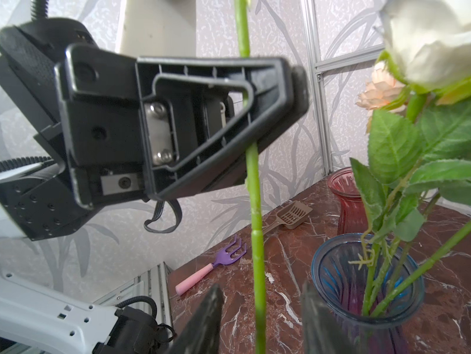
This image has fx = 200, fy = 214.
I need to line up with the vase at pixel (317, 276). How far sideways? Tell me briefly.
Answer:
6.5 centimeters to the right, roughly.
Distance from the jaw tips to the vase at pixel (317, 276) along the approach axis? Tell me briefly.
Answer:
8.5 centimeters or so.
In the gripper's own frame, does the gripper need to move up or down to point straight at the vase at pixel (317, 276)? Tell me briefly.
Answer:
Move down.
